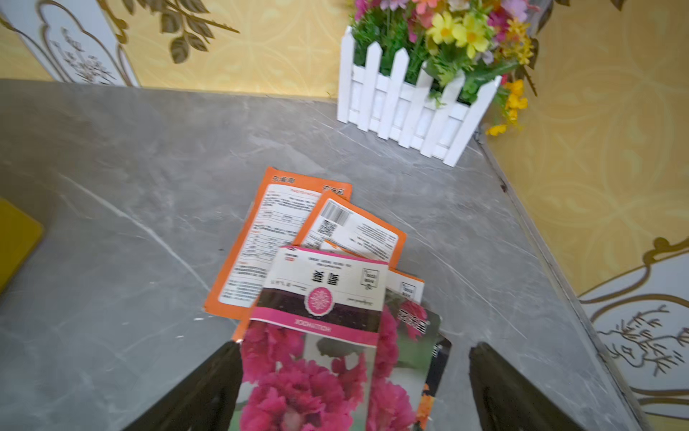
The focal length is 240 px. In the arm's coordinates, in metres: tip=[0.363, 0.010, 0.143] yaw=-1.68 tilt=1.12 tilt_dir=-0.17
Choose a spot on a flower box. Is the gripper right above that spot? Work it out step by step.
Flower box: at (388, 106)
Going straight down, the gripper lands at: (332, 384)
Gap right in the image ≈ 0.063 m
Gap up in the image ≈ 0.310 m
Image right, in the arm's axes = (cos(yaw), sin(yaw)) = (cos(-1.68), sin(-1.68)) = (-0.109, -0.994)
Image up, in the arm's axes = (-sin(yaw), cos(yaw)) = (0.994, -0.109)
Move = gap right × image right + gap up × image up = 0.063 × (-0.109, -0.994) + 0.310 × (0.994, -0.109) = (0.301, -0.096) m
Target = tip + move = (0.363, 0.010) + (0.301, -0.096) = (0.664, -0.086) m
Length of the move = √(0.301² + (-0.096)²) = 0.316 m
Lined up (within 0.02 m)? 0.316 ≥ 0.02, so no
